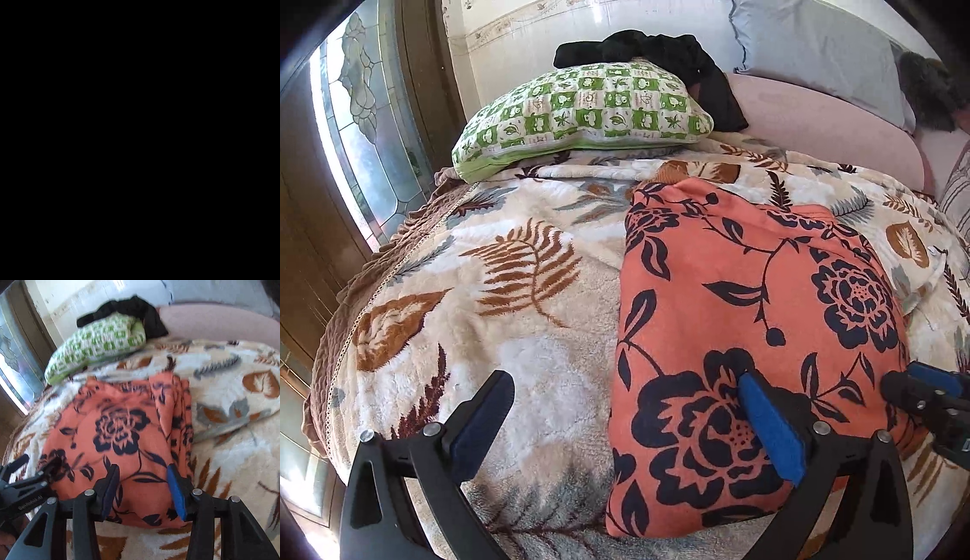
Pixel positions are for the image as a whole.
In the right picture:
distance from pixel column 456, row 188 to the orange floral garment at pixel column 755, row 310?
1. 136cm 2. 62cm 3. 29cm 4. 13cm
2. 62cm
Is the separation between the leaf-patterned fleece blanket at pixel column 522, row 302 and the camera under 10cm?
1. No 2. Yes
1. No
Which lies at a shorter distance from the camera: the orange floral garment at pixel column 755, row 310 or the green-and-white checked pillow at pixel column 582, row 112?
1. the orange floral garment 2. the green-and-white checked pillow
1. the orange floral garment
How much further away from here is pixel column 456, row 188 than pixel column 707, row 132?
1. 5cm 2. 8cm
2. 8cm
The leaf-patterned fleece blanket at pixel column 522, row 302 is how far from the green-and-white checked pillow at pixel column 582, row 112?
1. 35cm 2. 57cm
1. 35cm
